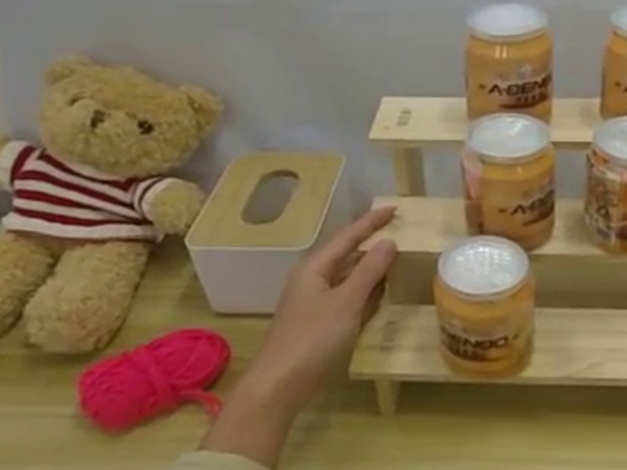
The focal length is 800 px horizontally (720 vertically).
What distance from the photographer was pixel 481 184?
1.736ft

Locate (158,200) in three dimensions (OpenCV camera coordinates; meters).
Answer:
(-0.126, -0.035, 0.734)

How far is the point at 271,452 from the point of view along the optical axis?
0.513 m

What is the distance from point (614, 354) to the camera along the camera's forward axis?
21.21 inches

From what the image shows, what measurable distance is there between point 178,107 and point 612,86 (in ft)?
1.245

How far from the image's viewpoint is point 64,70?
2.460 ft

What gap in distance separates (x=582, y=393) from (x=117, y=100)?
46.0 cm

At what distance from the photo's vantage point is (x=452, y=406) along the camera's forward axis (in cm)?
60.0

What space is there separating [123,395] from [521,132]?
336 mm

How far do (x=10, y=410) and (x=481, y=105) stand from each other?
414mm

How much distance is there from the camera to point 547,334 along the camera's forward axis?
563 mm

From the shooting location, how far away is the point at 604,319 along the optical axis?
560mm

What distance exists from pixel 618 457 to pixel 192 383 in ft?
1.007

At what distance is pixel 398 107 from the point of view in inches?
24.72

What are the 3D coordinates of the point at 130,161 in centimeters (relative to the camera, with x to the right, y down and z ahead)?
(-14.9, -7.1, 73.1)

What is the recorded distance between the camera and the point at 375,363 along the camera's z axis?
576 millimetres

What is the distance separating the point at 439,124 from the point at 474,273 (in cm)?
15.9

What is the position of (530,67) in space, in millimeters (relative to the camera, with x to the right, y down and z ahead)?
(147, -127, 535)
